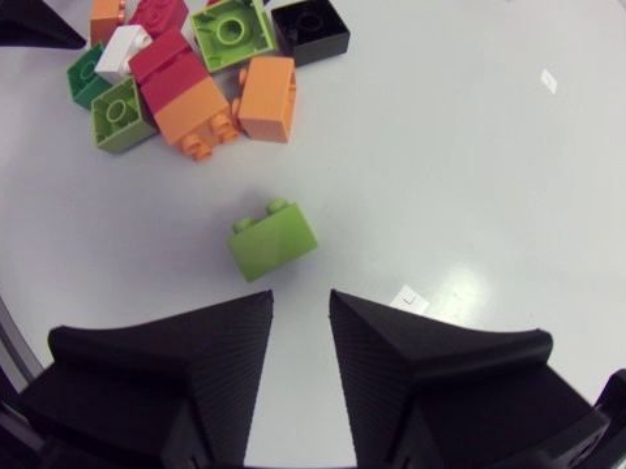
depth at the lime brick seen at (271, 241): 11.1 centimeters
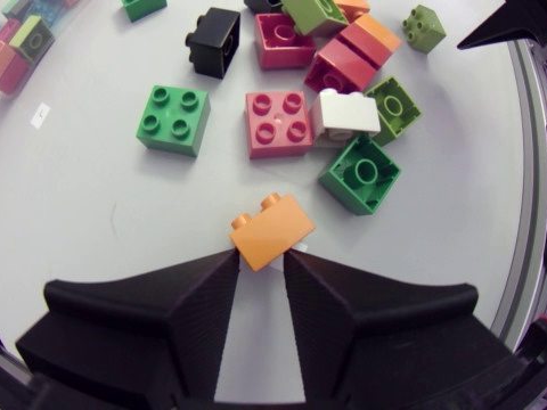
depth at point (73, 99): 12.7 centimeters
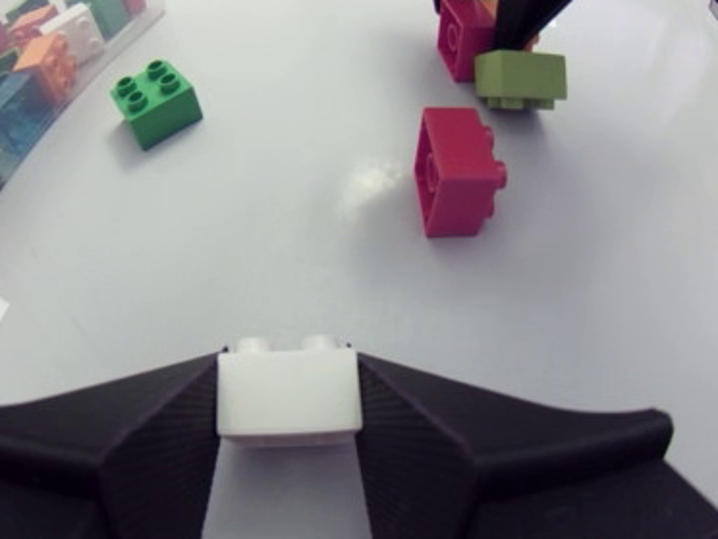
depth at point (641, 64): 21.7 centimeters
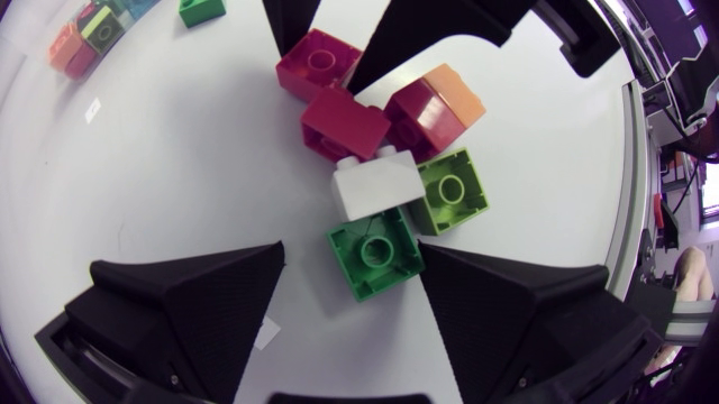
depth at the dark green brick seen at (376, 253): 10.3 centimeters
